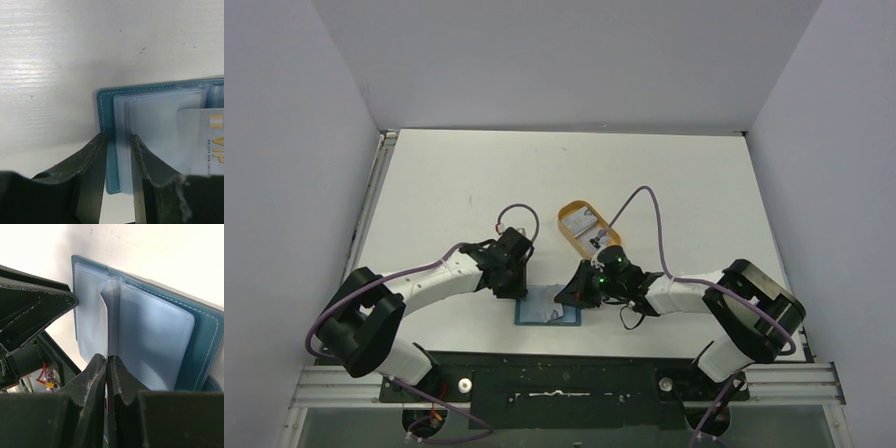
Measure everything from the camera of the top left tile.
Gripper needs to go left or right to reach the credit cards at <223, 135>?
A: left
B: right
=> B
If I'm looking through this camera, how far away is the credit cards at <223, 135>?
A: 317 millimeters
B: 33 millimeters
C: 150 millimeters
D: 70 millimeters
=> C
